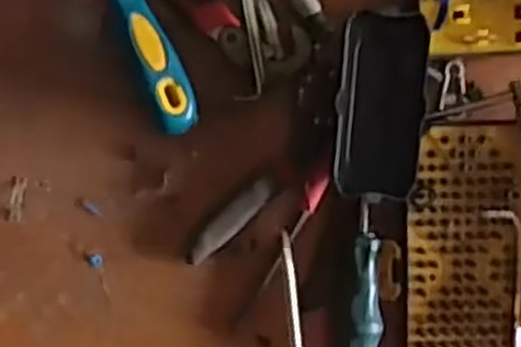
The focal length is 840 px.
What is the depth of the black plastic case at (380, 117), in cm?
51.1
